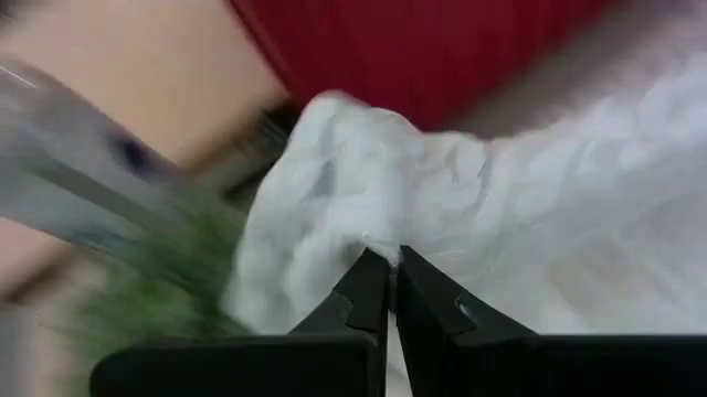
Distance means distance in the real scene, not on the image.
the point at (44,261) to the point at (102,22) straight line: 376 millimetres
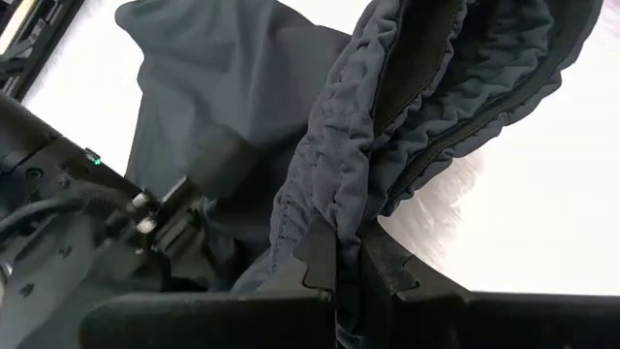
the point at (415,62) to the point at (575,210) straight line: 160 millimetres
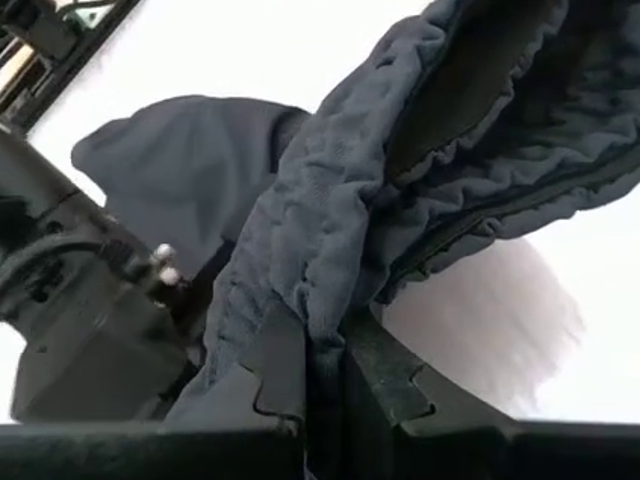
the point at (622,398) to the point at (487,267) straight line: 85 millimetres
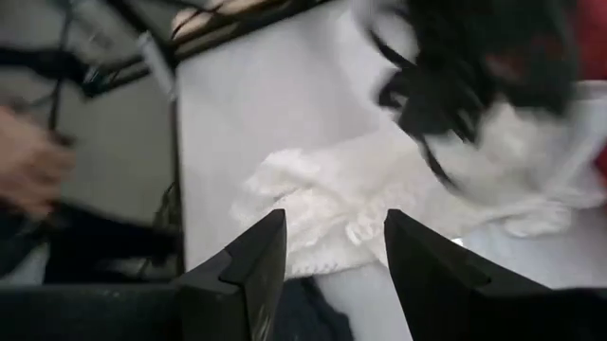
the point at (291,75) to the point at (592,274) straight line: 591 millimetres
